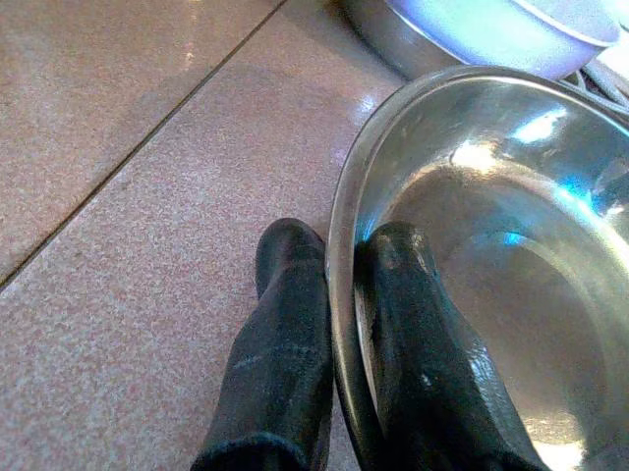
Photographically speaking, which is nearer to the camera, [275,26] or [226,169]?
[226,169]

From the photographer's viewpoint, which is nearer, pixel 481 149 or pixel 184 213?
pixel 184 213

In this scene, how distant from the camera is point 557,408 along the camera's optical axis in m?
0.124

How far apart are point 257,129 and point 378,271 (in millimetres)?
91

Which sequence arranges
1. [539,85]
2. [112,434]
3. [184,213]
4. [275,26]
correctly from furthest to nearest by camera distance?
[275,26] > [539,85] > [184,213] > [112,434]

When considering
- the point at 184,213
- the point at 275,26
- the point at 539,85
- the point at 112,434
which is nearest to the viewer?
the point at 112,434

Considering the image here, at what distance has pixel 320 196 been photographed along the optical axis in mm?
138

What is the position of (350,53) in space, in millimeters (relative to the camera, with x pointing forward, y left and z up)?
(203, -17, 93)

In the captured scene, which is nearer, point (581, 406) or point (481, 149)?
point (581, 406)

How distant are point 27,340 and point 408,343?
3.15 inches

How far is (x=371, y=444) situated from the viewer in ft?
0.202

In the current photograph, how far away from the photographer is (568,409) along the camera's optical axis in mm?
125

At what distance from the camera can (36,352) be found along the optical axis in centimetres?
8.4

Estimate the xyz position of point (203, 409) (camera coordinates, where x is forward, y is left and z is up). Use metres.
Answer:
(0.090, 0.026, -0.040)

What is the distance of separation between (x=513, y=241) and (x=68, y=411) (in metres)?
0.151

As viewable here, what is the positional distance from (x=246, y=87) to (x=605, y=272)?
0.159m

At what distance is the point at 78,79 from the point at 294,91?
0.261ft

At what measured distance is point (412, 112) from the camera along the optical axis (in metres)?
0.115

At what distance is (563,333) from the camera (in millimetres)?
141

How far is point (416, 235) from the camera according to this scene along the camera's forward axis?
0.274ft

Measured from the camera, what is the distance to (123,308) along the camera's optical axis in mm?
95

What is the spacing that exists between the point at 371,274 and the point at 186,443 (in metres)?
0.055

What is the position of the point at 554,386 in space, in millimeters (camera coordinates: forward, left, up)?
(128, -78, -50)
